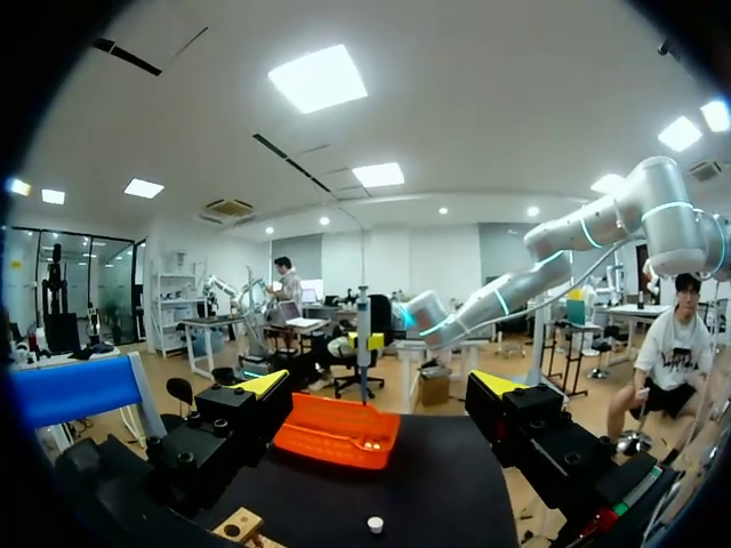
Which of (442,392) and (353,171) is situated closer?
(442,392)

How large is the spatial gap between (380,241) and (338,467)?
510.9cm

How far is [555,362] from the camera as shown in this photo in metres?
2.66

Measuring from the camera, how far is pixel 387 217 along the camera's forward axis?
4.78 m

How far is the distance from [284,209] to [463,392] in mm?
4055

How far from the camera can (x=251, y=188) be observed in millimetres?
3025

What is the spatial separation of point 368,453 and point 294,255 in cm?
607.8

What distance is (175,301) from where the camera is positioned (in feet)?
10.46

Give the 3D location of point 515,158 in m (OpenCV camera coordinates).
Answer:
(1.706, -1.569, 2.327)

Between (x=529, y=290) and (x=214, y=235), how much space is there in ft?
18.95

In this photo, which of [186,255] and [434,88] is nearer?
[434,88]

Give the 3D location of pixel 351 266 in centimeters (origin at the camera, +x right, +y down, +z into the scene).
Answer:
(-59.6, -43.8, 560.1)

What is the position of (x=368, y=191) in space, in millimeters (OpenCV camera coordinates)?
(-134, -1477, 3599)

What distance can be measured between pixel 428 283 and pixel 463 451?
4.89 meters

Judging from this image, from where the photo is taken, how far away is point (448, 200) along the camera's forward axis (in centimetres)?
378.9

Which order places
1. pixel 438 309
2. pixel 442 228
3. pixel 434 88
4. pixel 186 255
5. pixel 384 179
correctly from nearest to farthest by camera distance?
pixel 438 309
pixel 434 88
pixel 384 179
pixel 186 255
pixel 442 228

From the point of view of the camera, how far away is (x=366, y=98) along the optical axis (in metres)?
1.56

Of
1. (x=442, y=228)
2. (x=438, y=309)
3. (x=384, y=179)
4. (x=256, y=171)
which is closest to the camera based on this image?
(x=438, y=309)

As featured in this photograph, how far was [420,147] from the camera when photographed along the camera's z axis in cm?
236.7

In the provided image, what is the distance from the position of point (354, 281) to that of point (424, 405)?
3798 millimetres

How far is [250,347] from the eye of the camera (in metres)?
2.69

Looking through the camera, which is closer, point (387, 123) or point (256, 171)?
point (387, 123)

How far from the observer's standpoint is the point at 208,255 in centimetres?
434.5
